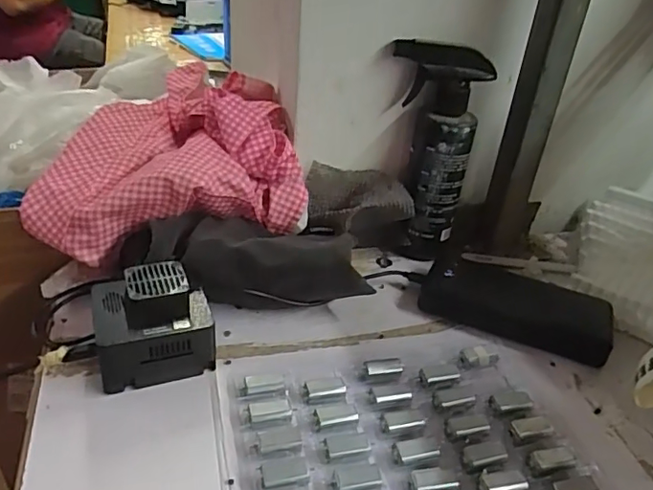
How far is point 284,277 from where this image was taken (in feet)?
1.433

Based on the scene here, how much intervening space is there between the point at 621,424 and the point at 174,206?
38.0 cm

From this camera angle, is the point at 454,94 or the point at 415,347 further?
the point at 454,94

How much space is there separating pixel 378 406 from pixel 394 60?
0.968 feet

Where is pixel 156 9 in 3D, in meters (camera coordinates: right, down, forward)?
(-0.471, -0.654, 1.511)

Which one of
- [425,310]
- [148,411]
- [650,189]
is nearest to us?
[148,411]

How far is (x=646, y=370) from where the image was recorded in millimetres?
364

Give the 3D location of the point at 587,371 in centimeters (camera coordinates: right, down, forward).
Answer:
(20.8, 10.1, 43.4)

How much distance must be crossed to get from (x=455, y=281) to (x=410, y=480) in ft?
0.705

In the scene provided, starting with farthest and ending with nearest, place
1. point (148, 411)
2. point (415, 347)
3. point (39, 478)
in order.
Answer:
1. point (415, 347)
2. point (148, 411)
3. point (39, 478)

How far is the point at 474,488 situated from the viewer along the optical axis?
32.8 cm

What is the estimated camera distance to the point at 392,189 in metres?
0.518

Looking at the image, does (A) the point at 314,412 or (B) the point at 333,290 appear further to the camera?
(B) the point at 333,290

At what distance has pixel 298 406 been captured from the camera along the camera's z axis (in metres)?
0.372

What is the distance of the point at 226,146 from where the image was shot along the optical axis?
0.489m

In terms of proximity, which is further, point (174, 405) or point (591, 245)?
point (591, 245)

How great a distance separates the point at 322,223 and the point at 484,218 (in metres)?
0.176

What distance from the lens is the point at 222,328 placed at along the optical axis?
43.7 centimetres

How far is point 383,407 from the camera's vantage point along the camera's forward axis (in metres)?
0.377

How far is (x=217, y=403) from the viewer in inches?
14.71

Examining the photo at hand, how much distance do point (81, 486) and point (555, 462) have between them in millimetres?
290

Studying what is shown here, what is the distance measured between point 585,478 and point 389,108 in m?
0.341

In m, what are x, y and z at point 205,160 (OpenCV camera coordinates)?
(-0.105, -0.073, 0.471)
